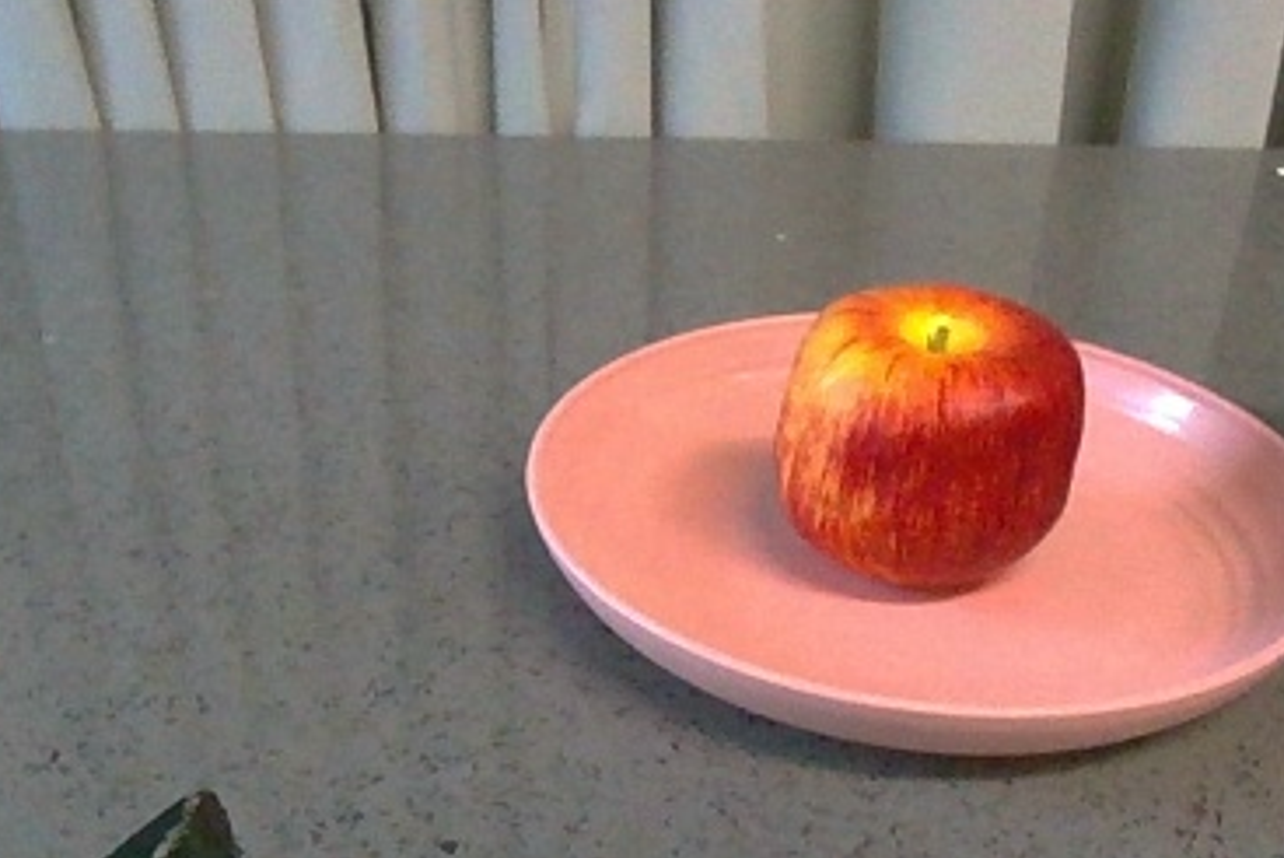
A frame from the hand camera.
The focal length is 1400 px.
If the photo were rotated a quarter turn counterclockwise, would the apple end up nearer the bottom or top? -> Top
Suppose a robot must pull the apple, not push it, so it ends up further off-centre in the image. Which side of the apple should the gripper hold, left or right? -> Right
